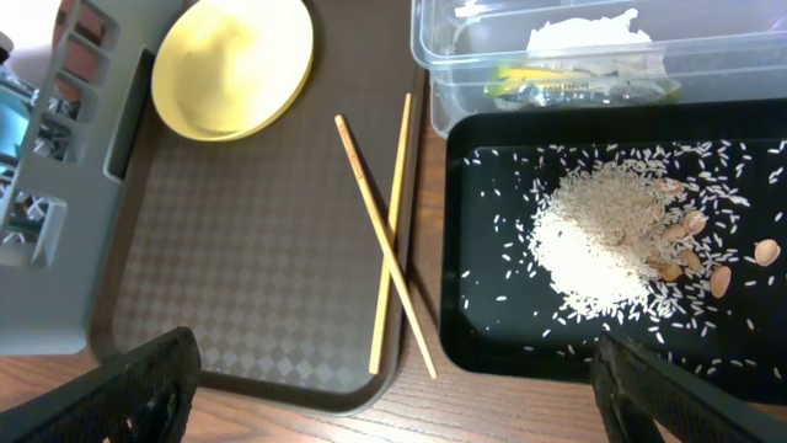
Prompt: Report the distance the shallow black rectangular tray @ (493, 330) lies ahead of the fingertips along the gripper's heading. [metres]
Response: The shallow black rectangular tray @ (493, 330): 0.165 metres.

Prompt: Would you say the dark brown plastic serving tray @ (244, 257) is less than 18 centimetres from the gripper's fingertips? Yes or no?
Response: no

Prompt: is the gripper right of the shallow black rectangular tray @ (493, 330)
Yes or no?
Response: no

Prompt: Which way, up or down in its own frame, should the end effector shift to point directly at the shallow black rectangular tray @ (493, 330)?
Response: For pointing at the shallow black rectangular tray @ (493, 330), the required vertical shift in the gripper frame is down.

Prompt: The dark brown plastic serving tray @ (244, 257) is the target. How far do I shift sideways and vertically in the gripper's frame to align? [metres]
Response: The gripper should go 0.135 metres to the left and 0.111 metres down.

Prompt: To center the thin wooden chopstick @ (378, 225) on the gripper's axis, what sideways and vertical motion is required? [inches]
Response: To line the gripper up with the thin wooden chopstick @ (378, 225) in its own frame, it should move 0.4 inches to the left and 2.8 inches down.

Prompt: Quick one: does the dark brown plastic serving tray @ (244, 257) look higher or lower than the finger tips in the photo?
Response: The dark brown plastic serving tray @ (244, 257) is higher in the photo.

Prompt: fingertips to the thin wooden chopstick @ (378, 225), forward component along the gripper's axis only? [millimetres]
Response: About 227 millimetres, forward only.

